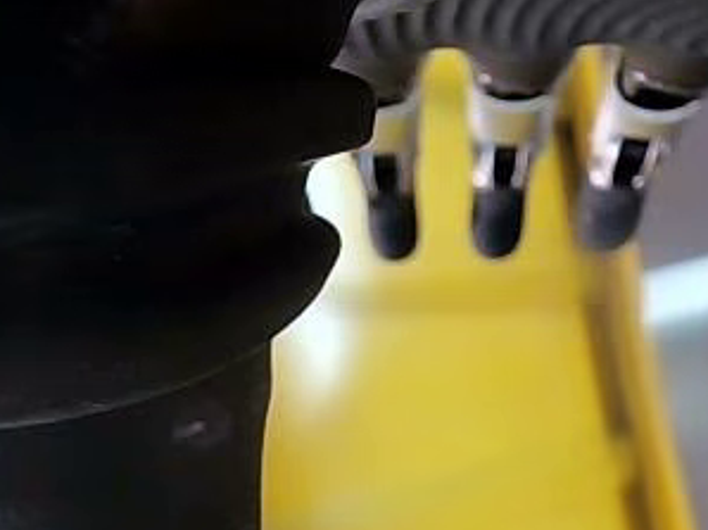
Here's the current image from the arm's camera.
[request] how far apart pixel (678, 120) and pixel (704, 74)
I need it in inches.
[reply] 1.1 inches
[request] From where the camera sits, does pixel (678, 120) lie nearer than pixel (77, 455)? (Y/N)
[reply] N
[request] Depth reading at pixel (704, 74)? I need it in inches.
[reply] 4.2 inches
